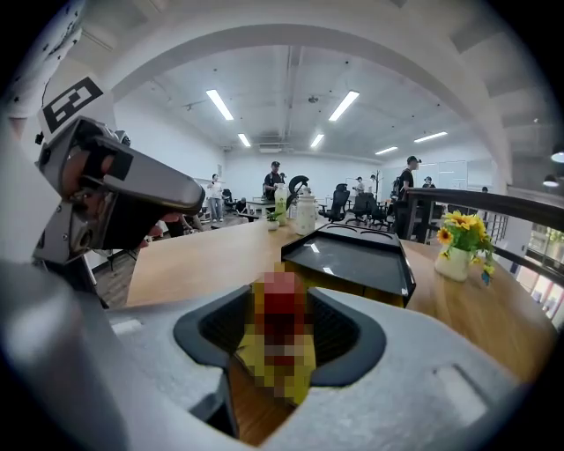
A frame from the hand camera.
How far back from the lens is the point at (356,206)? Tell me briefly. 370cm or so.
Give the depth of the bottle located at (281,308) relative to the camera. Tell me briefly. Somewhere near 8cm.
depth of the point at (341,204)
Answer in a sentence. I'd estimate 263cm.
Which is the more distant of the point at (387,127) and the point at (166,273)? Answer in a sentence. The point at (387,127) is the farther one.
